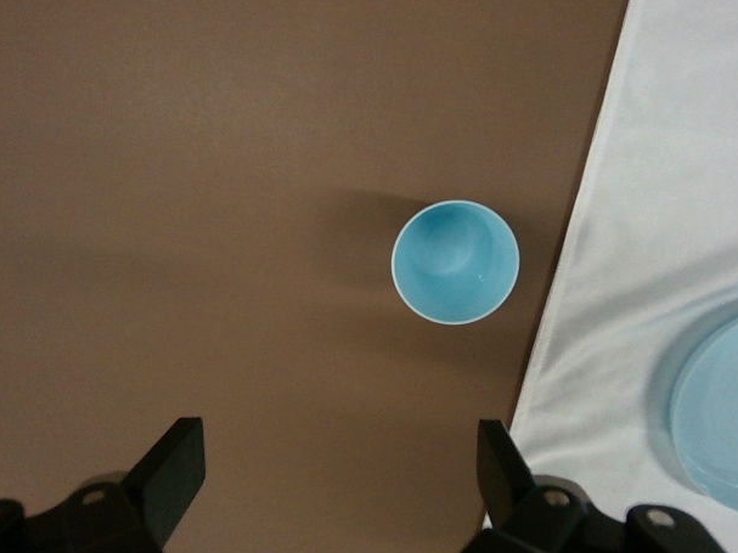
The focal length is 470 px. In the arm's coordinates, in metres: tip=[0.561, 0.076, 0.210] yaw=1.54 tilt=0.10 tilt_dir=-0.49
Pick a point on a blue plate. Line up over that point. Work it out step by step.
Blue plate: pixel (713, 398)
Spot straight below the gripper: (368, 298)
Error right in the picture ≈ 0.278 m
Error up in the picture ≈ -0.085 m
Picture right, in the arm's axes = (cos(yaw), sin(yaw)) = (cos(1.54), sin(1.54)) = (0.031, 1.000)
Picture up, in the arm's axes = (-sin(yaw), cos(yaw)) = (-1.000, 0.031)
Move = error right · picture right + error up · picture up = 0.278 · (0.031, 1.000) + (-0.085) · (-1.000, 0.031) = (0.094, 0.275) m
Goal = tip + move = (0.561, 0.076) + (0.094, 0.275) = (0.655, 0.351) m
Distance to move = √(0.094² + 0.275²) = 0.291 m
Lined up to begin with (within 0.02 m)? 0.291 ≥ 0.02, so no
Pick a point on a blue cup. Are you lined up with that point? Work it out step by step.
Blue cup: pixel (456, 254)
Spot straight below the gripper: (368, 298)
Error right in the picture ≈ 0.069 m
Error up in the picture ≈ 0.035 m
Picture right, in the arm's axes = (cos(yaw), sin(yaw)) = (cos(1.54), sin(1.54)) = (0.031, 1.000)
Picture up, in the arm's axes = (-sin(yaw), cos(yaw)) = (-1.000, 0.031)
Move = error right · picture right + error up · picture up = 0.069 · (0.031, 1.000) + 0.035 · (-1.000, 0.031) = (-0.033, 0.070) m
Goal = tip + move = (0.561, 0.076) + (-0.033, 0.070) = (0.528, 0.146) m
Distance to move = √((-0.033)² + 0.070²) = 0.077 m
Lined up (within 0.02 m)? 0.077 ≥ 0.02, so no
